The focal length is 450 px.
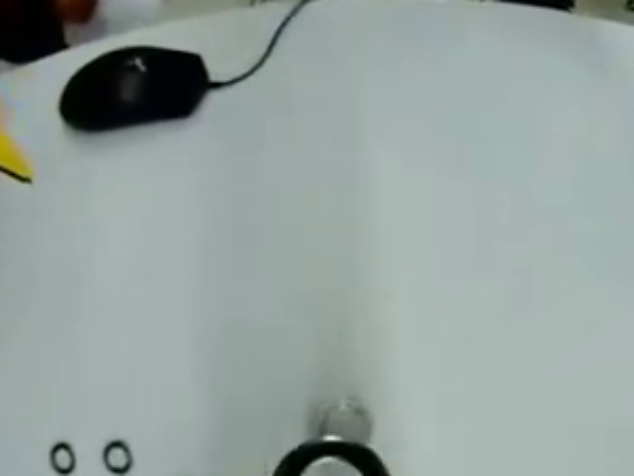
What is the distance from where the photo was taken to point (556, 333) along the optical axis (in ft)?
0.72

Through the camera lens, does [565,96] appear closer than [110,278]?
No

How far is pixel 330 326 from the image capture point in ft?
0.74

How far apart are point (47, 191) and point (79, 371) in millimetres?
126

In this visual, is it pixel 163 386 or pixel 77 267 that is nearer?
pixel 163 386

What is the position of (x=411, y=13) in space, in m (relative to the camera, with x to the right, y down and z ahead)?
(0.072, -0.176, 0.314)

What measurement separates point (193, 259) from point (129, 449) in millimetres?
109

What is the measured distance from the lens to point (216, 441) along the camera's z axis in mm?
202

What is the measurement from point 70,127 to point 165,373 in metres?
0.19

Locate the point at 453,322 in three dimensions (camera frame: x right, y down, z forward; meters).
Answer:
(0.071, 0.043, 0.224)

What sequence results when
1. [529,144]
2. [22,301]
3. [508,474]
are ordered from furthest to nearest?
[529,144] > [22,301] > [508,474]

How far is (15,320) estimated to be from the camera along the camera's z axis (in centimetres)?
22.9

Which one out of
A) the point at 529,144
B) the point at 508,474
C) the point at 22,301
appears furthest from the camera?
the point at 529,144

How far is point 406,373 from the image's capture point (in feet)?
0.70

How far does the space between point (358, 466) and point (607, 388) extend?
0.581ft

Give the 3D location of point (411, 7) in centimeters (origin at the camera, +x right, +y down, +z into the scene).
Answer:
(7.3, -18.4, 31.7)

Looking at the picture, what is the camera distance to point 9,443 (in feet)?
0.65

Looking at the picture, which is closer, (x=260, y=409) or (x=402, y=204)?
(x=260, y=409)

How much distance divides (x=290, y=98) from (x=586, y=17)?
28.8cm

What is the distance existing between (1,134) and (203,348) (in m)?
0.15

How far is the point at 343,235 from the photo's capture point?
24.4cm

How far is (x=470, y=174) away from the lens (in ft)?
0.85

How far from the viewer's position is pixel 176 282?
236 millimetres
